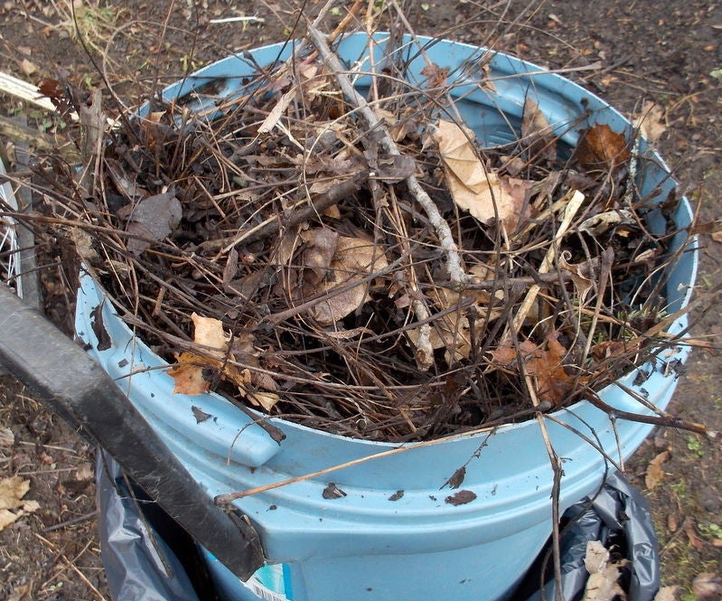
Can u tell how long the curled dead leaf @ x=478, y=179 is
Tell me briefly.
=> 10.2 cm.
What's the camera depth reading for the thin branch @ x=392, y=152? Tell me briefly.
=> 74.6 cm from the camera.
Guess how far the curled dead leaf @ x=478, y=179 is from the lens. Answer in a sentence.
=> It's 76.4 cm away.
